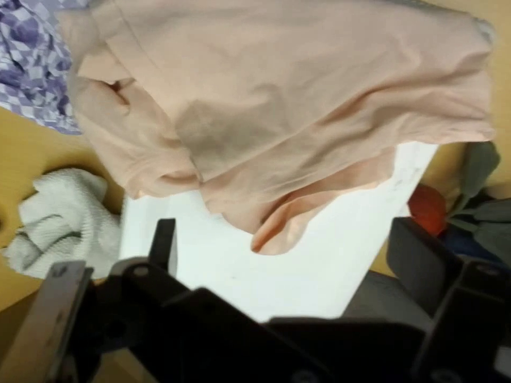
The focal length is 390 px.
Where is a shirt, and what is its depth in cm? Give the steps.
Location: (279, 90)
Opposite edges: (80, 127), (492, 127)
Size in pixels = 492 - 80 = 412 px
Physical size: about 33.1 cm
Distance = focal length * physical size / size in pixels = 390 * 33.1 / 412 = 31.3 cm
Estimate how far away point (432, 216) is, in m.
0.496
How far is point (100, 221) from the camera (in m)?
0.501
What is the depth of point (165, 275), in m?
0.110
